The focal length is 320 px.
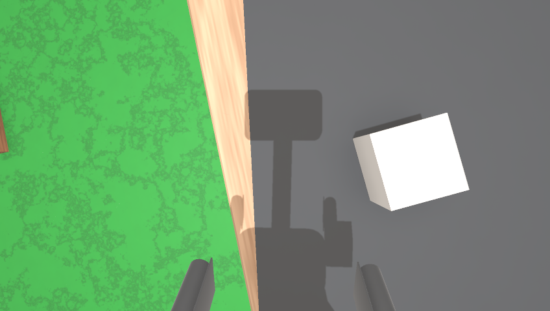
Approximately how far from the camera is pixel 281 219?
30.7 cm

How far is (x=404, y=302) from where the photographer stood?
0.997ft

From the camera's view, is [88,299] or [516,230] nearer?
[516,230]

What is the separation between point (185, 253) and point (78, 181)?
0.52 metres

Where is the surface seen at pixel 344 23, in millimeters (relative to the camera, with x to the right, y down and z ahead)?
(67, -128, 306)

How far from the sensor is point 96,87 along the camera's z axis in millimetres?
1265

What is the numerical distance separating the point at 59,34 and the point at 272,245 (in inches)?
55.42

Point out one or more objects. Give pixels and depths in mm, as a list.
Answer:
- block (411, 163): 243 mm

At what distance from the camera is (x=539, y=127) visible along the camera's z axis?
30.2cm

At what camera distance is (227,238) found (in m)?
1.25

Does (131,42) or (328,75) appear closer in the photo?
(328,75)

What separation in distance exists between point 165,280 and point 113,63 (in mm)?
886

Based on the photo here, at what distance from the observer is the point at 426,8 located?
305mm

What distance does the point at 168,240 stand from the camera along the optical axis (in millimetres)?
1255

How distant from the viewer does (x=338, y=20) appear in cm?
30.6

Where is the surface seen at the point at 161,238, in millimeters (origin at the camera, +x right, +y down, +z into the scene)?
(-449, 329, 1256)

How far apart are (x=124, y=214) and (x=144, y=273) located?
0.25 m
